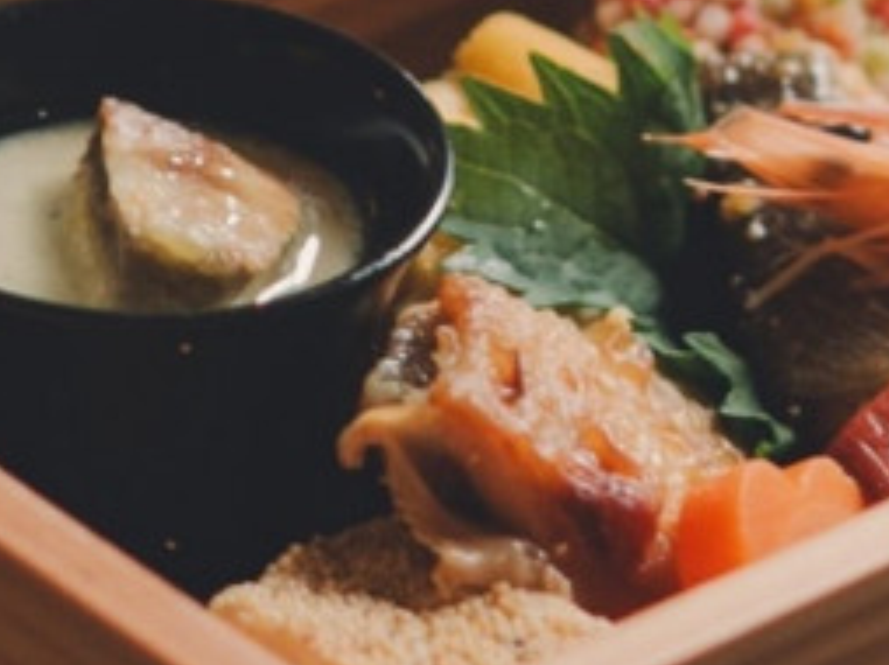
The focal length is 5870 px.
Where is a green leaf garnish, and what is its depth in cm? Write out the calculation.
Pixel: (603, 208)
Endpoints: (533, 57), (754, 453)
Span in pixels = √((754 - 533)² + (453 - 57)²) = 453 px
Physical span ≈ 4.1 cm
Depth = focal length · physical span / span in pixels = 5870 · 4.1 / 453 = 53.1 cm
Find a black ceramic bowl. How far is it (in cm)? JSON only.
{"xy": [152, 376], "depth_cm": 49.0}
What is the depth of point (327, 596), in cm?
48.3
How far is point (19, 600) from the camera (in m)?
0.463
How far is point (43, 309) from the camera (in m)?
0.485
